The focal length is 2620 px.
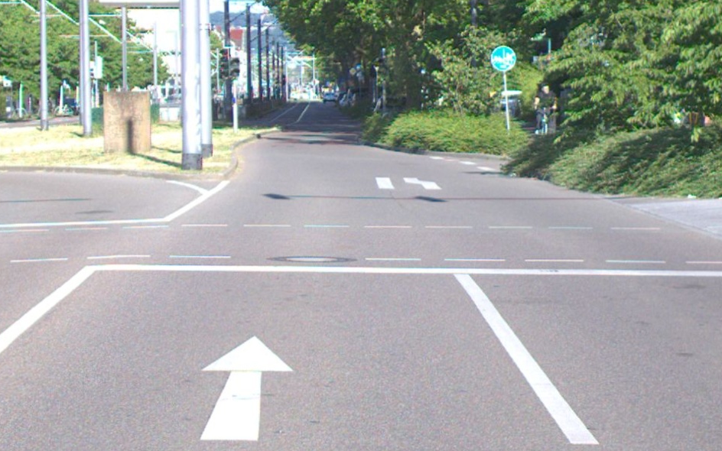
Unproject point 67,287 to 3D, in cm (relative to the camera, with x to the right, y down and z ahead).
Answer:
(-219, 46, 1959)

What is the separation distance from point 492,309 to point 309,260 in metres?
4.67

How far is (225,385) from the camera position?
1354 cm

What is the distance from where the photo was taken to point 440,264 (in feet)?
72.7

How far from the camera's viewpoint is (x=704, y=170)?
124 ft

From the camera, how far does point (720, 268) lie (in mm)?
22177

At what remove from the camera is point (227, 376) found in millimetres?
14011

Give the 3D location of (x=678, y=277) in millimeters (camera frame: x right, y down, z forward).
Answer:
(2544, 410, 21078)

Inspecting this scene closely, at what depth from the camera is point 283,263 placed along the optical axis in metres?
21.9

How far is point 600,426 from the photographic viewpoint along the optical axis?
1206 centimetres

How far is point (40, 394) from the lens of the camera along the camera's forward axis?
13.1 m

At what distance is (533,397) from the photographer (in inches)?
519

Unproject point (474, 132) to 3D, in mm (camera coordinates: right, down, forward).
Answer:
(2810, -2270, 64645)
